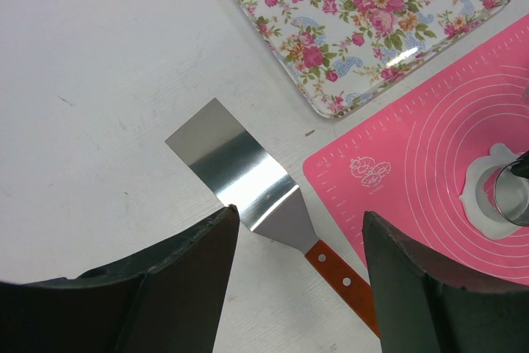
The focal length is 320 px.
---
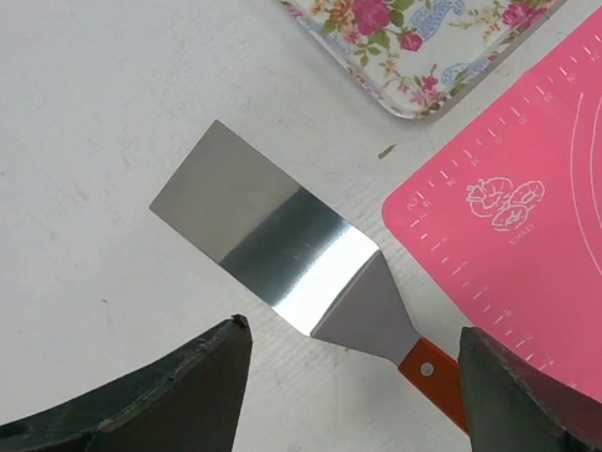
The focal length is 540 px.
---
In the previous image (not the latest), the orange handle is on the right.
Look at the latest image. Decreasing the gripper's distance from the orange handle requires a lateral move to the right.
